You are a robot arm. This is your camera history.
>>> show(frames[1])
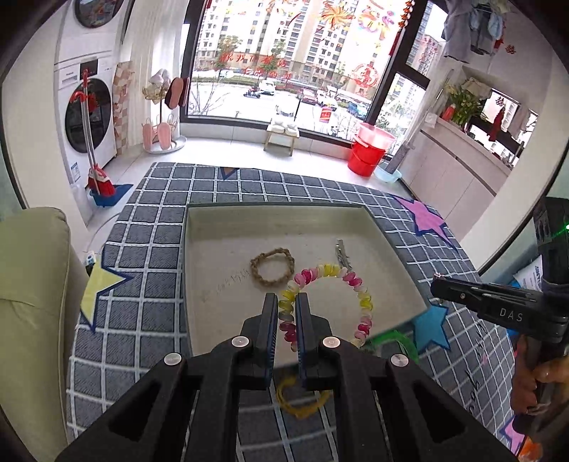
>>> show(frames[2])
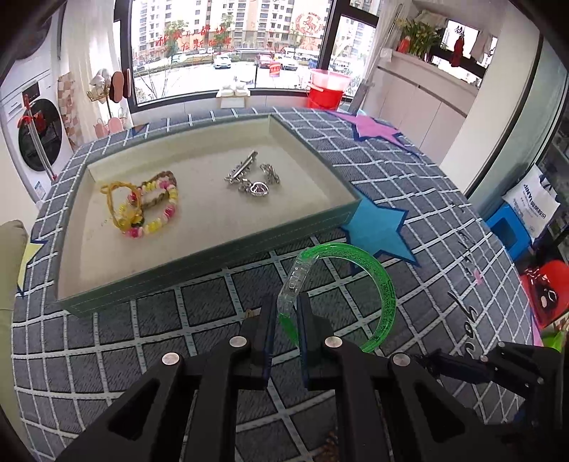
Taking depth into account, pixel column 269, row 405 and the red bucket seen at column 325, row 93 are 197.1 cm apart.
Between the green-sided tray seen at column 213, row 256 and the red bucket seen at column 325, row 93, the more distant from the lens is the red bucket.
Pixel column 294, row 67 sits 153.9 cm from the camera.
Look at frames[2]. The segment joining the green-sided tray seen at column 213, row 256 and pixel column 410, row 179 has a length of 31.9 cm.
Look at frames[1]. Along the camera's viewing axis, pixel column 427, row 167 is 164.6 cm out.
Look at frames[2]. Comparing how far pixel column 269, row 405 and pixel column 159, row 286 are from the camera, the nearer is pixel column 269, row 405.
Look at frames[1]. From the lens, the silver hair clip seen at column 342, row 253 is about 31.4 cm away.
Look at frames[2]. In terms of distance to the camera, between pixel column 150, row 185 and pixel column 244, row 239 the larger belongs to pixel column 150, row 185.
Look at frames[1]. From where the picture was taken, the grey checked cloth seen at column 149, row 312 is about 19.1 cm away.
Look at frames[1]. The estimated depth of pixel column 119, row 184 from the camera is 101.5 cm.
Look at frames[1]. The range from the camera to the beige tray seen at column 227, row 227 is 29.4 cm.
